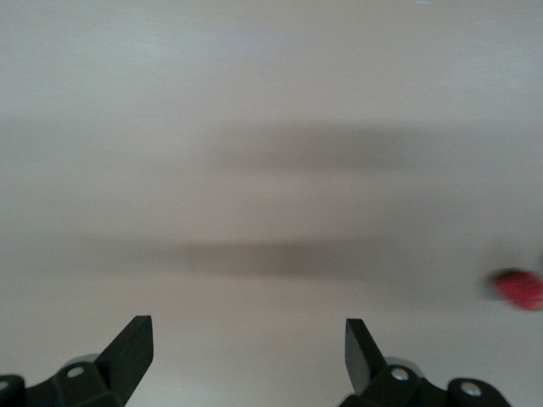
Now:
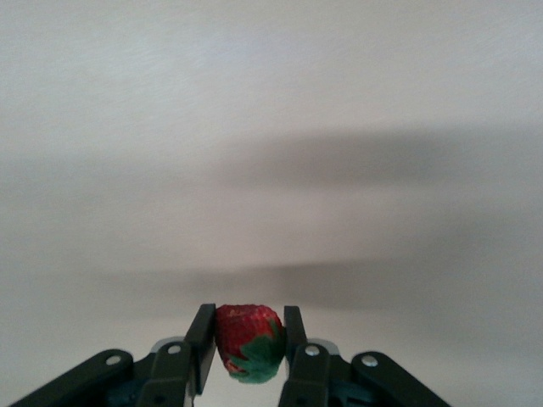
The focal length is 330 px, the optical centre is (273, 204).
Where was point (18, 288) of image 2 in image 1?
[9, 277]
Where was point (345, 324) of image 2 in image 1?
[283, 315]
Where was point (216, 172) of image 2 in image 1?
[188, 194]
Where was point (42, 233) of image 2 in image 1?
[36, 232]
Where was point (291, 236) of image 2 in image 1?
[244, 247]
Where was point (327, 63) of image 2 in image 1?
[279, 119]
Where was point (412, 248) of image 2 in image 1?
[336, 260]
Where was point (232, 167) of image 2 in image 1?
[201, 191]
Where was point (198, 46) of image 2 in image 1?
[179, 96]
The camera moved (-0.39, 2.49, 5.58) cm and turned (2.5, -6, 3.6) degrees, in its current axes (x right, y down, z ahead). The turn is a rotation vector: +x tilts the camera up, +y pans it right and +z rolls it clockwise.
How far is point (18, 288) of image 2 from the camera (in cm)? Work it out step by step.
Same point in image 1: (9, 277)
Lens distortion: small
Corrected for the turn = (9, 277) rotated by (-2.5, 6, -3.6) degrees = (64, 301)
Parallax in x = 64 − 18 = 46 px
Pixels from centre = 64 − 273 = -209 px
Depth = (focal length × move right − pixels from centre × move ahead) ÷ parallax = (330 × (-0.39) − (-209) × 5.58) ÷ 46 = (-128.7 − (-1166.22)) ÷ 46 = 1037.52 ÷ 46 = 22.6 cm
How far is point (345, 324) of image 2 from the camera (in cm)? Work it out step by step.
Same point in image 1: (283, 315)
Lens distortion: small
Corrected for the turn = (283, 315) rotated by (-2.5, 6, -3.6) degrees = (326, 330)
Parallax in x = 326 − 345 = -19 px
Pixels from centre = 326 − 273 = 53 px
Depth = (focal length × move right − pixels from centre × move ahead) ÷ parallax = (330 × (-0.39) − 53 × 5.58) ÷ (-19) = (-128.7 − 295.74) ÷ (-19) = -424.44 ÷ (-19) = 22.3 cm
